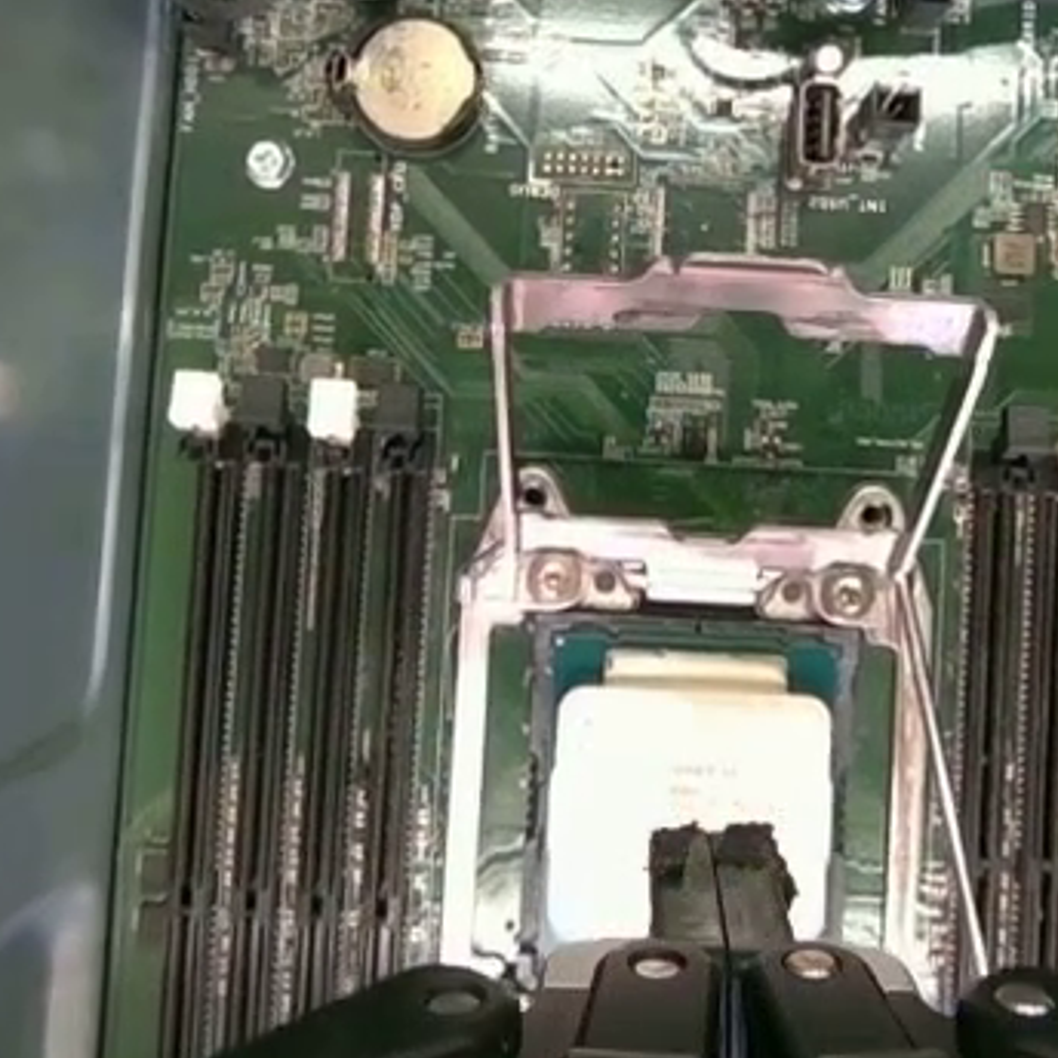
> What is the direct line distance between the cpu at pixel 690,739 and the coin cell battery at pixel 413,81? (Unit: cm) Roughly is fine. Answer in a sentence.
The actual distance between the cpu at pixel 690,739 and the coin cell battery at pixel 413,81 is close to 11 cm.
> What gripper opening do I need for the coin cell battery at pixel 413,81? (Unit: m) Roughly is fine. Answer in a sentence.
The coin cell battery at pixel 413,81 is approximately 0.02 m in width.
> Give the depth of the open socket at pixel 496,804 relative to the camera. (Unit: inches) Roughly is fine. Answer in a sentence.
Relative to the camera, the open socket at pixel 496,804 sits at a depth of 8 in.
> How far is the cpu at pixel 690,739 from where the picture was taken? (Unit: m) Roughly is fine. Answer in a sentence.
In this image, the depth of the cpu at pixel 690,739 is roughly 0.19 m.
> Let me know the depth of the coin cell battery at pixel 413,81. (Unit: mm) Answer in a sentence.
The coin cell battery at pixel 413,81 sits 196 mm from the camera.
